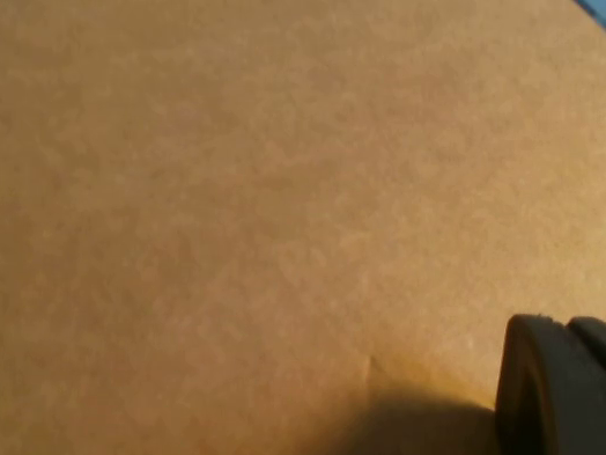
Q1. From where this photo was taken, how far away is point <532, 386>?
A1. That's 98 mm.

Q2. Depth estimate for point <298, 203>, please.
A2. Close to 123 mm.

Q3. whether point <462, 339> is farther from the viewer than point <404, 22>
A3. nope

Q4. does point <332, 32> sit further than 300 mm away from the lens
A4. nope

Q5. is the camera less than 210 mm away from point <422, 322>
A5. yep

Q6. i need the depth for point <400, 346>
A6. 115 mm or so.

